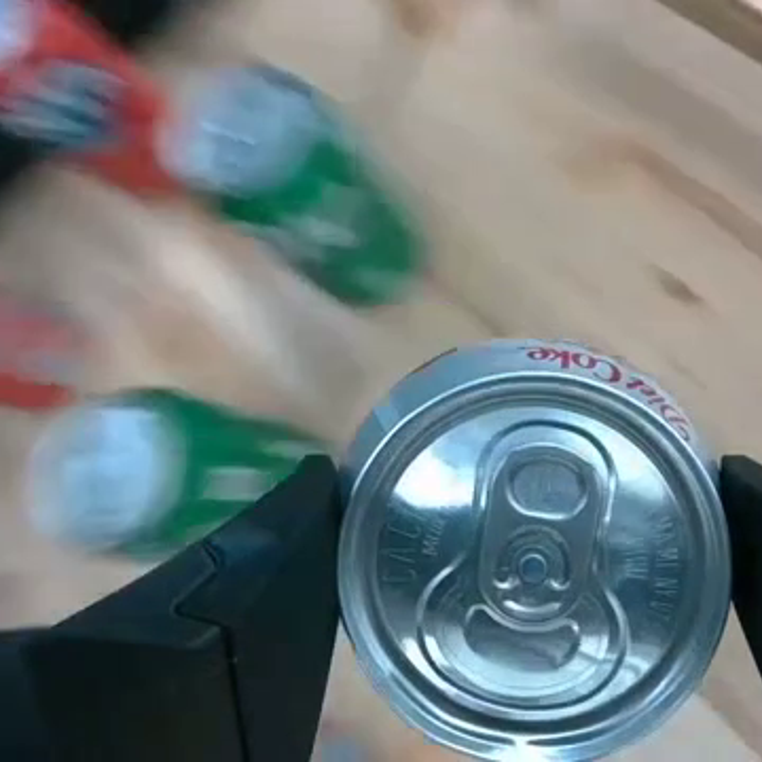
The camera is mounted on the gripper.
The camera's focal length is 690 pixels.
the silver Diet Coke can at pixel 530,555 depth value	10 centimeters
